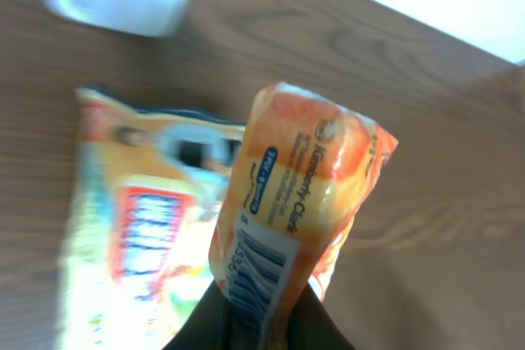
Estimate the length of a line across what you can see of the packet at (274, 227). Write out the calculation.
Physical span ~ 5.4 cm
Edge pixels: (234, 310), (334, 104)
Apparent span = sqrt((334 - 234)**2 + (310 - 104)**2) = 229 px
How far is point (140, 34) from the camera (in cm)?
27.6
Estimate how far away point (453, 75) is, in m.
0.559
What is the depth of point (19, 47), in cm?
22.7
